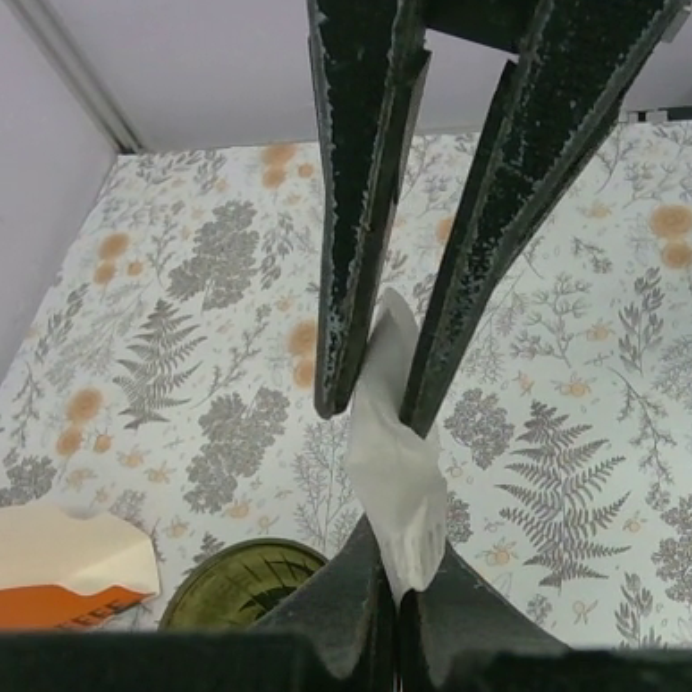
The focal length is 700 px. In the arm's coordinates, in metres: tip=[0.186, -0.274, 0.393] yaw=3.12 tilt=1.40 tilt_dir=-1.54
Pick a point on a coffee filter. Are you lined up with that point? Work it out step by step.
Coffee filter: pixel (394, 460)
Where the gripper would land if lowered straight down: (398, 514)
Gap right in the picture ≈ 0.012 m
Gap up in the picture ≈ -0.008 m, ignoring height (the point only appears above the landing spot because of the viewpoint)
Picture right, in the arm's axes = (cos(yaw), sin(yaw)) = (cos(3.12), sin(3.12)) = (-1.000, 0.022)
Picture up, in the arm's axes = (-sin(yaw), cos(yaw)) = (-0.022, -1.000)
Move = gap right × picture right + gap up × picture up = 0.012 × (-1.000, 0.022) + (-0.008) × (-0.022, -1.000) = (-0.012, 0.008) m
Goal = tip + move = (0.186, -0.274) + (-0.012, 0.008) = (0.174, -0.266) m
Length of the move = √((-0.012)² + 0.008²) = 0.014 m
Lined up (within 0.02 m)? 0.014 < 0.02, so yes
